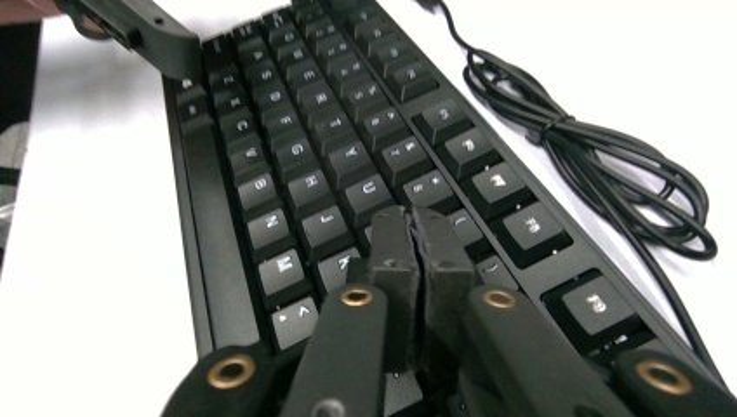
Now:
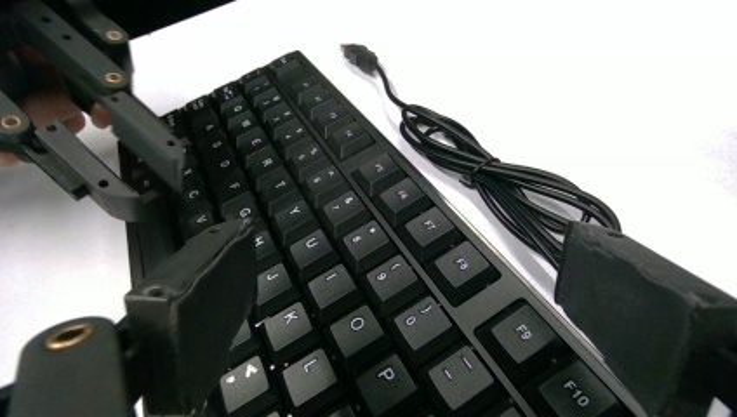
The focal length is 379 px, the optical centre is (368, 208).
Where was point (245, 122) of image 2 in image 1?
[297, 53]
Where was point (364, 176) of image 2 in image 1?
[427, 122]
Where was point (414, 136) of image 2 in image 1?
[479, 82]
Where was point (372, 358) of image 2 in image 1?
hidden
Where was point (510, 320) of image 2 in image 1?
[582, 290]
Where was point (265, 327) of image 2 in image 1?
[317, 268]
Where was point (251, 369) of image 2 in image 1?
[304, 309]
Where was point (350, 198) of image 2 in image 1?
[411, 145]
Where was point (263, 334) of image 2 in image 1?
[315, 276]
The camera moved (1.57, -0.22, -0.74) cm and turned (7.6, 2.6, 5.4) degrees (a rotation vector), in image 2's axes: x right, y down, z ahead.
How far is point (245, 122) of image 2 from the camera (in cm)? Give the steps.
Match in image 1: (297, 53)
Lens distortion: small
Without the rotation = (297, 53) rotated by (-7.6, -2.6, -5.4) degrees = (271, 115)
Parallax in x = 271 - 245 = 26 px
Pixels from centre = 271 - 368 = -97 px
Depth = (focal length * move right - pixels from centre * move ahead) / parallax = (379 * 1.57 - (-97) * (-0.74)) / 26 = (595.03 - 71.78) / 26 = 523.25 / 26 = 20.1 cm
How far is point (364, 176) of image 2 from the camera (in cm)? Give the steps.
Match in image 1: (427, 122)
Lens distortion: small
Without the rotation = (427, 122) rotated by (-7.6, -2.6, -5.4) degrees = (403, 170)
Parallax in x = 403 - 364 = 39 px
Pixels from centre = 403 - 368 = 35 px
Depth = (focal length * move right - pixels from centre * move ahead) / parallax = (379 * 1.57 - 35 * (-0.74)) / 39 = (595.03 - (-25.9)) / 39 = 620.93 / 39 = 15.9 cm
